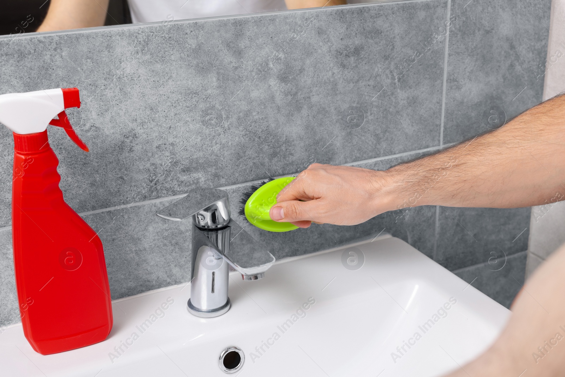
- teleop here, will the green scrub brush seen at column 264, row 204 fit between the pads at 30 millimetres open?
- No
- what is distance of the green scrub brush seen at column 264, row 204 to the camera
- Maybe 800 millimetres.
